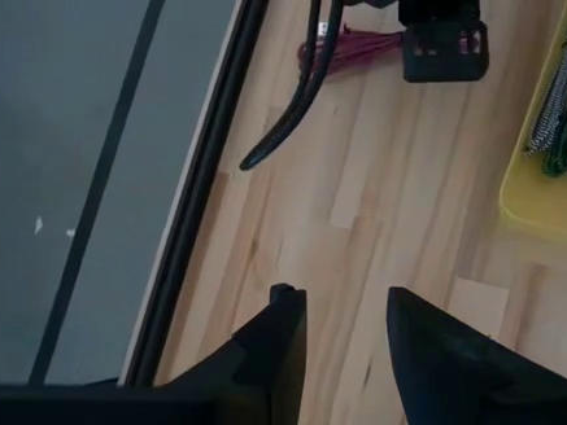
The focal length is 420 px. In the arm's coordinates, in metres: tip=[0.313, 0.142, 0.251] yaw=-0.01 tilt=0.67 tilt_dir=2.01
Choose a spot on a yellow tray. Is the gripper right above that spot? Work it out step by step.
Yellow tray: pixel (559, 207)
Spot straight below the gripper: (433, 332)
Offset right in the picture: about 0.105 m
Offset up in the picture: about 0.094 m
Picture right, in the arm's axes = (cos(yaw), sin(yaw)) = (cos(-0.01), sin(-0.01)) = (1.000, -0.010)
Picture up, in the arm's axes = (-sin(yaw), cos(yaw)) = (0.010, 1.000)
Move = offset right * picture right + offset up * picture up = 0.105 * (1.000, -0.010) + 0.094 * (0.010, 1.000) = (0.106, 0.093) m
New position = tip + move = (0.313, 0.142) + (0.106, 0.093) = (0.419, 0.235) m
Distance to move = sqrt(0.106^2 + 0.093^2) = 0.141 m
Lined up (within 0.02 m)? 0.141 >= 0.02, so no
